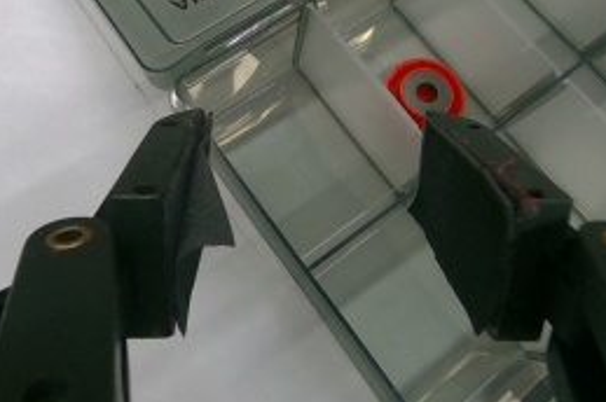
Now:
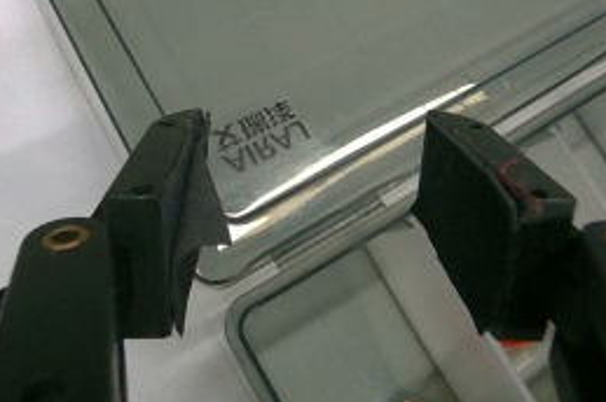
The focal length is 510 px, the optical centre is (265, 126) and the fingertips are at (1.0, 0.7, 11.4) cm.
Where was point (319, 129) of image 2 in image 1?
out of view
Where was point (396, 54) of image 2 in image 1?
out of view
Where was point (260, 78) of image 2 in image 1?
out of view
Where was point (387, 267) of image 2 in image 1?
[321, 84]
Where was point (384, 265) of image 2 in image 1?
[318, 82]
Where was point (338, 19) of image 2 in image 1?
out of view
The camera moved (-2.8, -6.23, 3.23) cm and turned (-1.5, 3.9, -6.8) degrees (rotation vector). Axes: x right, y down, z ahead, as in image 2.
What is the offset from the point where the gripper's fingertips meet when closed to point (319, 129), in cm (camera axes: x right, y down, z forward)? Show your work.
In image 1: out of view, so can't triangulate
Depth by eye ≈ 16.9 cm
Right of the camera = (x − centre x) × depth ÷ focal length = (319 − 265) × 16.9 ÷ 510 = 1.8 cm
Down from the camera = (y − centre y) × depth ÷ focal length = (129 − 126) × 16.9 ÷ 510 = 0.1 cm
From the fingertips = (right, down, depth) − fingertips = (1.8, 0.1, 16.9) − (1.0, 0.7, 11.4) = (0.8, -0.6, 5.5) cm
Would the fingertips close on that exact spot? no
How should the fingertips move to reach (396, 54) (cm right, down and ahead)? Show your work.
In image 1: out of view, so can't triangulate
Depth by eye ≈ 18.2 cm
Right of the camera = (x − centre x) × depth ÷ focal length = (396 − 265) × 18.2 ÷ 510 = 4.7 cm
Down from the camera = (y − centre y) × depth ÷ focal length = (54 − 126) × 18.2 ÷ 510 = -2.6 cm
From the fingertips = (right, down, depth) − fingertips = (4.7, -2.6, 18.2) − (1.0, 0.7, 11.4) = (3.7, -3.3, 6.8) cm
Would the fingertips close on that exact spot? no
